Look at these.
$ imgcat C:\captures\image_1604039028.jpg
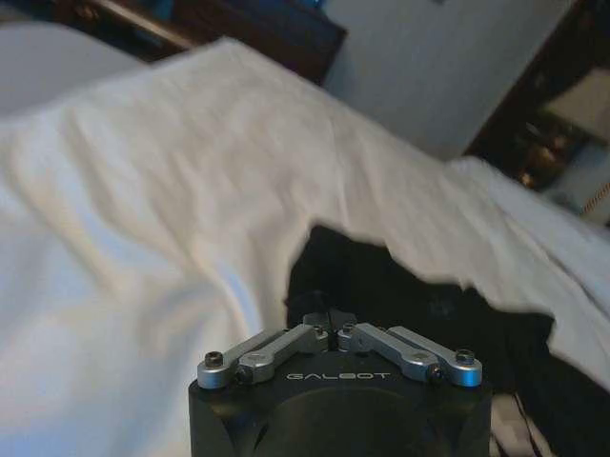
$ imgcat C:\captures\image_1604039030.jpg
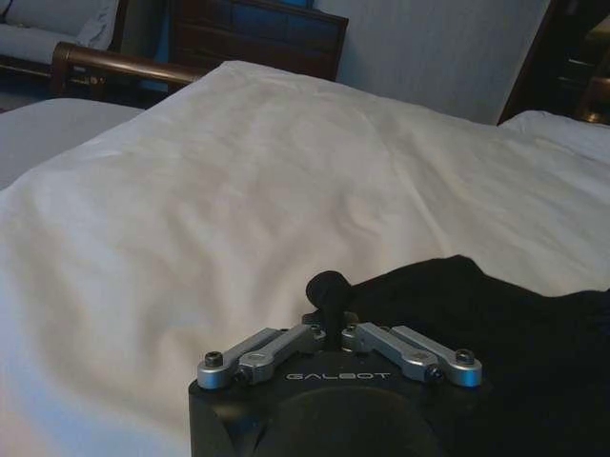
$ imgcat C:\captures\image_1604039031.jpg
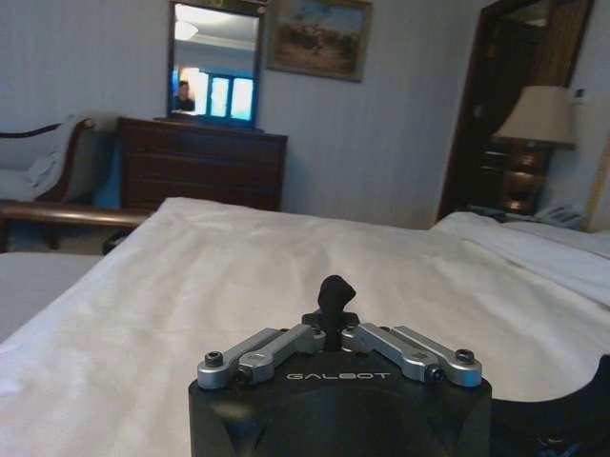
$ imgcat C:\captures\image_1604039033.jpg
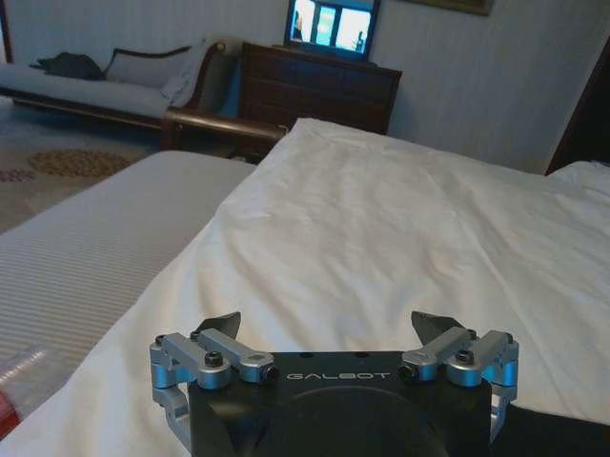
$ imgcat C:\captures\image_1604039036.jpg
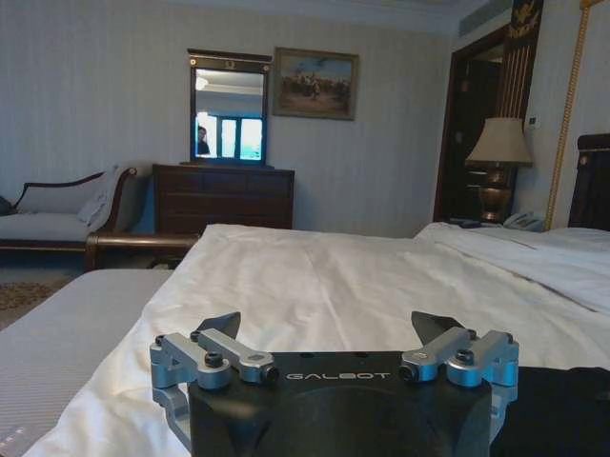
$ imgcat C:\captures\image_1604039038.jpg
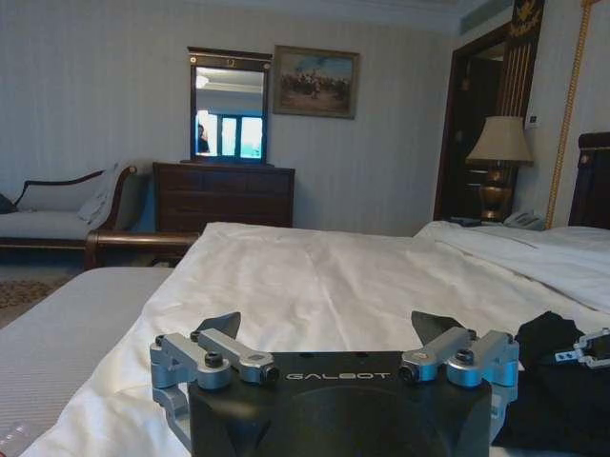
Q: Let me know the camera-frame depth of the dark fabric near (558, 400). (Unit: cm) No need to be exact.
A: Approximately 43 cm.
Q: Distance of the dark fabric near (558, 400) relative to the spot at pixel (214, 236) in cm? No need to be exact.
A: About 132 cm, straight-line.
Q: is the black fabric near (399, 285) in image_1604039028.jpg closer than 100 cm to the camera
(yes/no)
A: yes
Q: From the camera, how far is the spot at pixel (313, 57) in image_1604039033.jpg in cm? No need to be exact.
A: Approximately 267 cm.
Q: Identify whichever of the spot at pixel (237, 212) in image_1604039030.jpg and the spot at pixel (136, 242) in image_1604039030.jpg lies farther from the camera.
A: The spot at pixel (237, 212) in image_1604039030.jpg is the more distant one.
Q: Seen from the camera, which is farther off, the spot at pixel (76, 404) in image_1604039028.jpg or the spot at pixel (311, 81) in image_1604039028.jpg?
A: The spot at pixel (311, 81) in image_1604039028.jpg is further.
